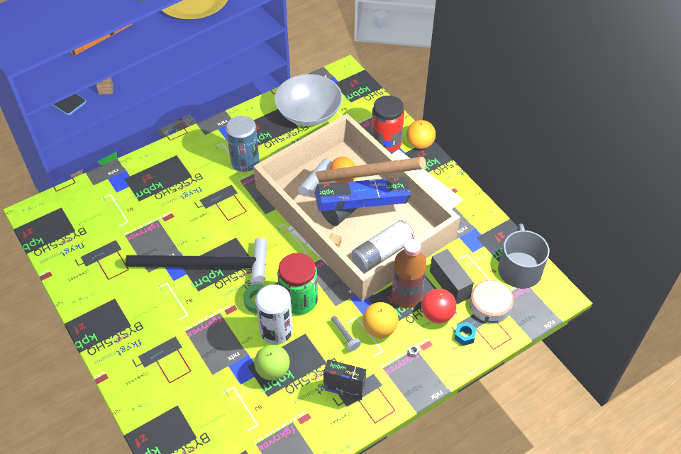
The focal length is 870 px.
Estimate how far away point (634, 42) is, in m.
1.729
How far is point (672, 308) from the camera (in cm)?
268.1
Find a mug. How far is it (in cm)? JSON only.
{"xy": [523, 254], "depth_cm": 183.6}
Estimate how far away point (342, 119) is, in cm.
197.3
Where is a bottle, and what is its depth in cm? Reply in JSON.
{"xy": [408, 275], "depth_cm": 166.4}
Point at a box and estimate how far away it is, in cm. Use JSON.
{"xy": [344, 379], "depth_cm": 158.9}
